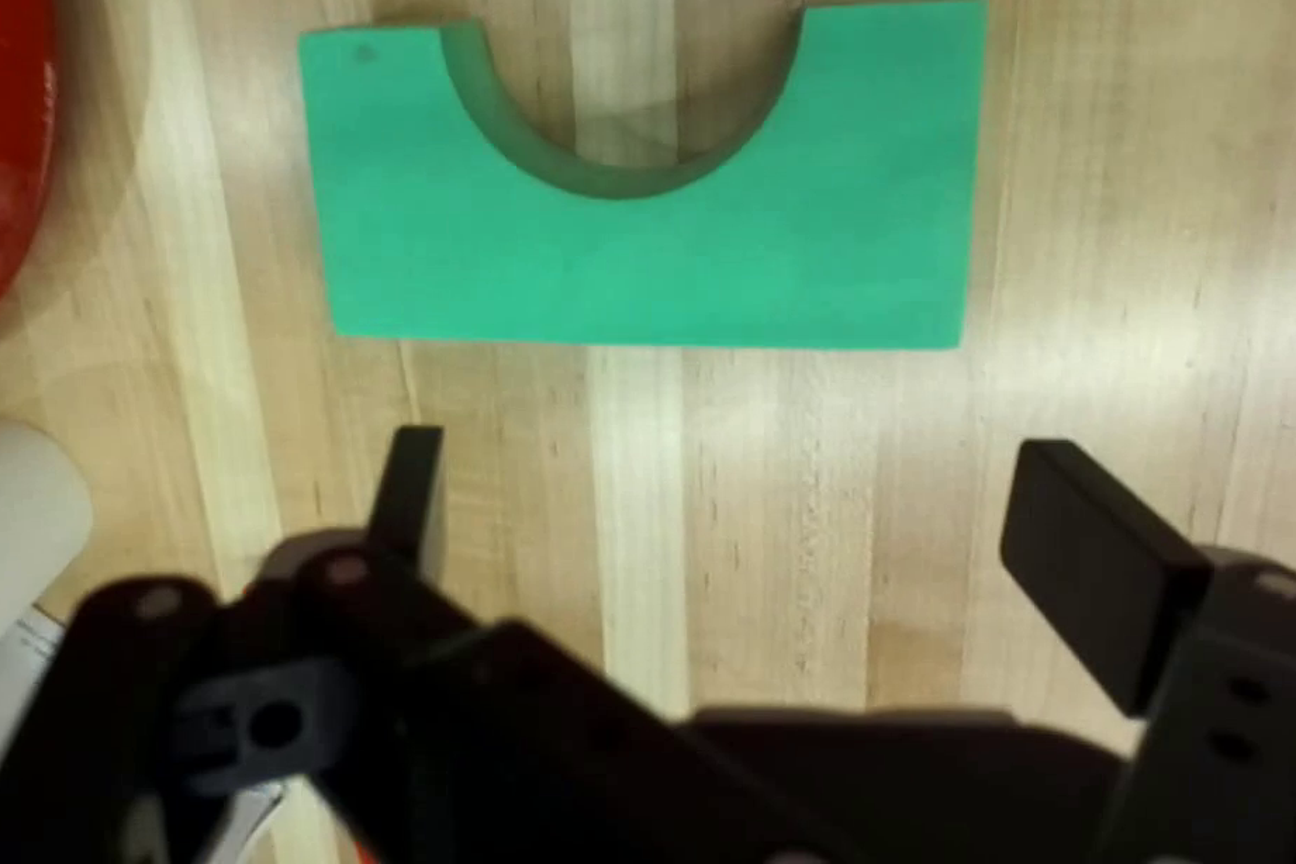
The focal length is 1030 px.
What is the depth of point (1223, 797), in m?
0.08
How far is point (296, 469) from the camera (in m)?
0.33
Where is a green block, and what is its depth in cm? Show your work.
Location: (785, 242)
Endpoints: (317, 202), (974, 172)
Apparent span = sqrt((974 - 317)**2 + (202 - 172)**2) = 658 px
Actual span ~ 15.0 cm
Depth = focal length * actual span / apparent span = 1030 * 15.0 / 658 = 23.5 cm
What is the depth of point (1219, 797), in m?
0.08
